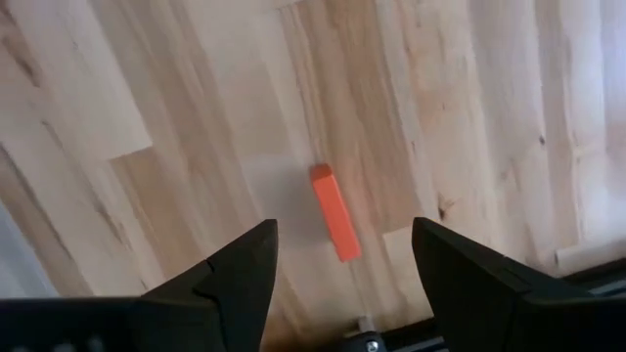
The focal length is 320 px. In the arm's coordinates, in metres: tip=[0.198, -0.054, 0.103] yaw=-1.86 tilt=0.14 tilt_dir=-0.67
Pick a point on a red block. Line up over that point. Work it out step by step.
Red block: pixel (334, 212)
Where the gripper would land: (329, 172)
Error right in the image: about 0.003 m
Error up in the image: about -0.026 m
Image right, in the arm's axes = (cos(yaw), sin(yaw)) = (cos(-1.86), sin(-1.86)) = (-0.285, -0.958)
Image up, in the arm's axes = (-sin(yaw), cos(yaw)) = (0.958, -0.285)
Move = error right * image right + error up * image up = 0.003 * (-0.285, -0.958) + (-0.026) * (0.958, -0.285) = (-0.026, 0.005) m
Goal = tip + move = (0.198, -0.054) + (-0.026, 0.005) = (0.172, -0.049) m
Distance to move = sqrt((-0.026)^2 + 0.005^2) = 0.026 m
Lined up before moving (within 0.02 m)? 0.026 >= 0.02, so no
